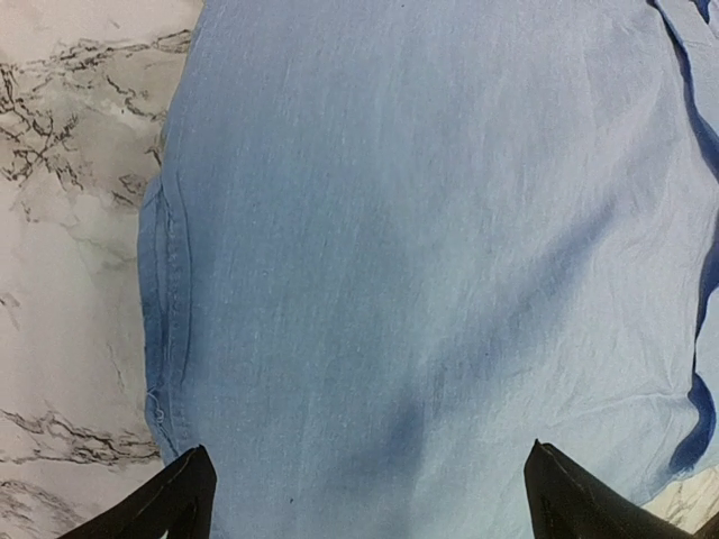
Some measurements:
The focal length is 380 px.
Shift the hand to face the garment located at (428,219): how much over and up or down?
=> 2.4 centimeters to the right, 4.6 centimeters up.
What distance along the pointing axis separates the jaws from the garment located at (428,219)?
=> 8.4 centimeters.
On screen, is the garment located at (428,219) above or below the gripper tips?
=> Above.
